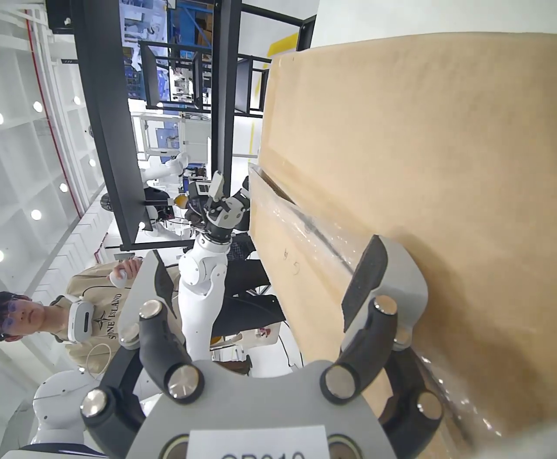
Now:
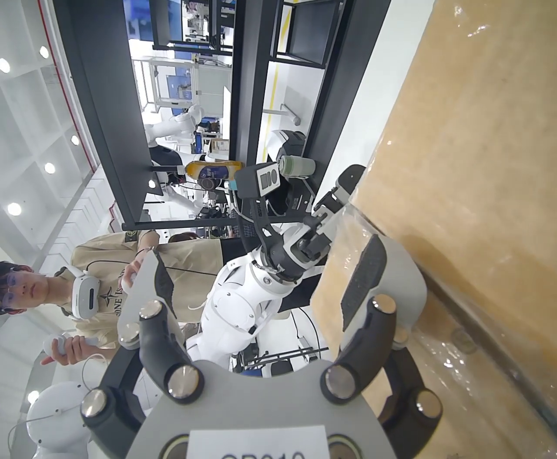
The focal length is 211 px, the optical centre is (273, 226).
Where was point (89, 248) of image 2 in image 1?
[85, 276]
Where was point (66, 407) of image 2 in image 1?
[72, 388]
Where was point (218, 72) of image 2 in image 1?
[203, 125]
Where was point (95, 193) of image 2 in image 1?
[81, 238]
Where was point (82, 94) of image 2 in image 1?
[100, 145]
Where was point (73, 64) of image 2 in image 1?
[95, 124]
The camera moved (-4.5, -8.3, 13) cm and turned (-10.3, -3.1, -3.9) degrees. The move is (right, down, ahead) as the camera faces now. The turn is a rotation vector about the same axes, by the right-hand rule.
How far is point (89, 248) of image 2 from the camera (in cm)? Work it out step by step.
In image 1: (85, 276)
Lens distortion: too large to triangulate
Depth by eye ≈ 76.9 cm
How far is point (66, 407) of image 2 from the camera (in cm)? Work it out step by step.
In image 1: (72, 388)
Lens distortion: too large to triangulate
Depth by eye ≈ 31.4 cm
